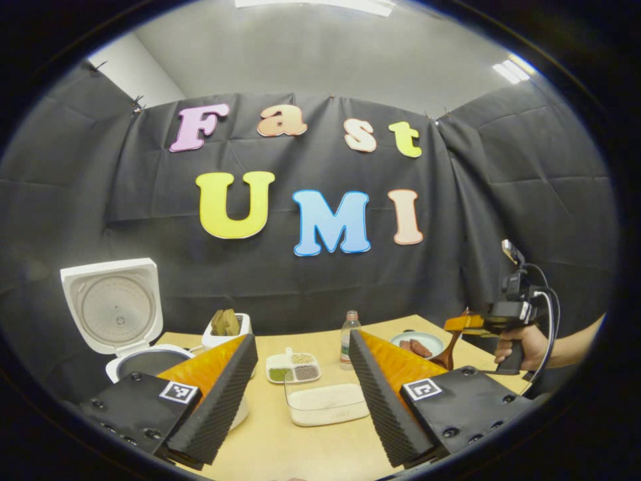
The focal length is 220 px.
which is deeper the white rice cooker at (141, 364) or the bread slices at (226, 329) bread slices
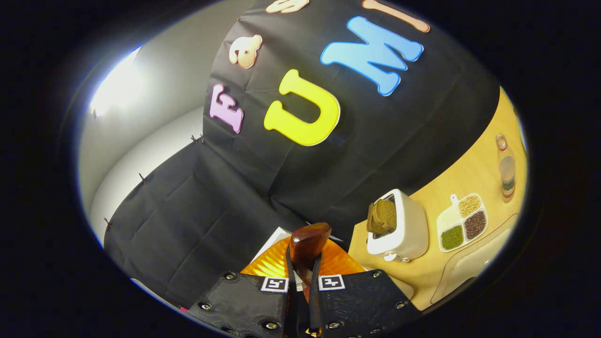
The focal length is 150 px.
which is deeper the spoon handle at (307, 248) or the white toaster at (399, 227) white toaster
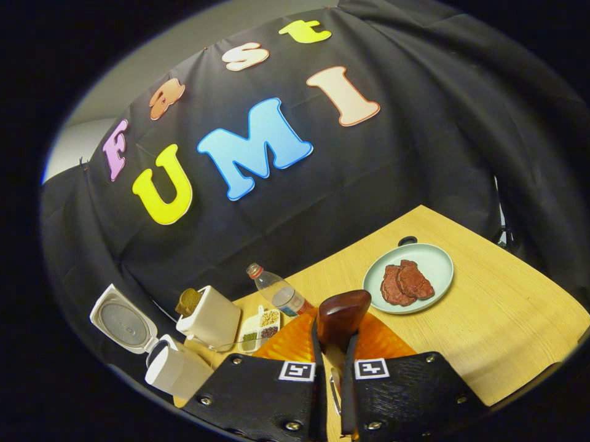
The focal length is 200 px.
which is deeper the wooden spoon at (341, 312) or the spot at (416, 335) spot at (416, 335)
